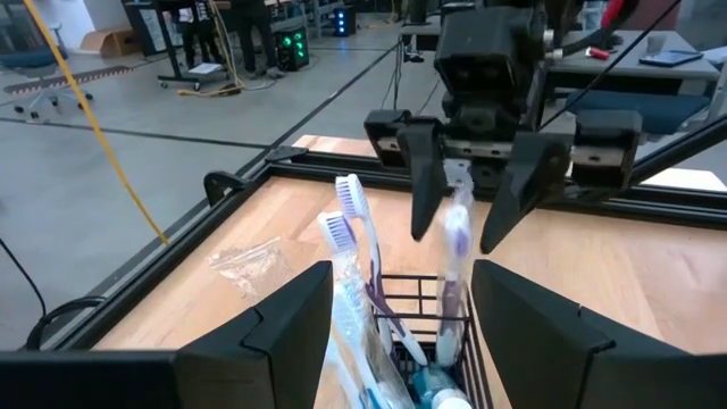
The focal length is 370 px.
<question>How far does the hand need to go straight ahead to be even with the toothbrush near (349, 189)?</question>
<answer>Around 12.7 cm to go.</answer>
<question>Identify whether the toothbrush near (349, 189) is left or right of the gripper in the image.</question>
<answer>My answer: left.</answer>
